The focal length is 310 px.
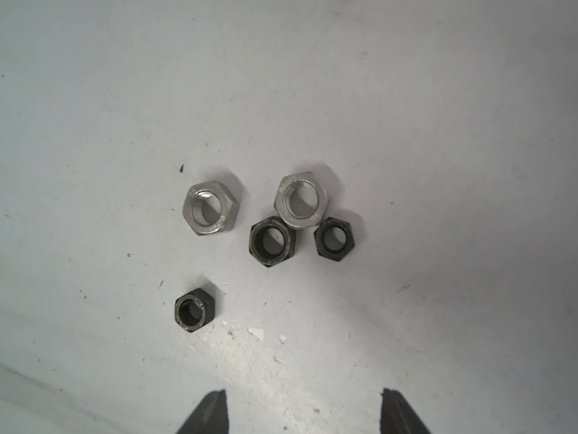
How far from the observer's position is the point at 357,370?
0.143 m

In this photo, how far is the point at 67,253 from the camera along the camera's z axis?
18.0cm

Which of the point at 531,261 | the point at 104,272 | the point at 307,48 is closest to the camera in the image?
the point at 531,261

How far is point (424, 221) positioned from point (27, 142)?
22.2 centimetres

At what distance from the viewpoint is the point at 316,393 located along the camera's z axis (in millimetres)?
147

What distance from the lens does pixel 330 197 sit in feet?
0.491

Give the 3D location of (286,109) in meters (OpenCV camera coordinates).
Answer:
(0.000, -0.049, 0.156)

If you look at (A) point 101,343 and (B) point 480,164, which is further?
(A) point 101,343

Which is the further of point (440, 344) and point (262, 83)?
point (262, 83)

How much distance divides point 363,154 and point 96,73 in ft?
0.498

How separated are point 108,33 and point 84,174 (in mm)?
73

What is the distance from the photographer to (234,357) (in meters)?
0.157

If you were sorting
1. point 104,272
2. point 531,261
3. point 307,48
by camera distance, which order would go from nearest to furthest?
1. point 531,261
2. point 307,48
3. point 104,272

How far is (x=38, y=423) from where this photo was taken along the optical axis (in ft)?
0.597

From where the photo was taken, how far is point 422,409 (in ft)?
0.447

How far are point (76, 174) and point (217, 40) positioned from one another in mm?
104

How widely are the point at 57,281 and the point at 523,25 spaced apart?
0.266 meters

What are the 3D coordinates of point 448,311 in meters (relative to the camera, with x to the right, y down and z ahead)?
(0.074, 0.041, 0.135)

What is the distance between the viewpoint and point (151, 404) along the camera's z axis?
0.167 meters

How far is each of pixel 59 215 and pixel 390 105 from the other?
188mm

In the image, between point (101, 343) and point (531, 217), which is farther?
point (101, 343)

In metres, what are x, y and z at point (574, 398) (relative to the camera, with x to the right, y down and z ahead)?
(0.126, 0.074, 0.123)

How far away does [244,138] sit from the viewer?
160mm
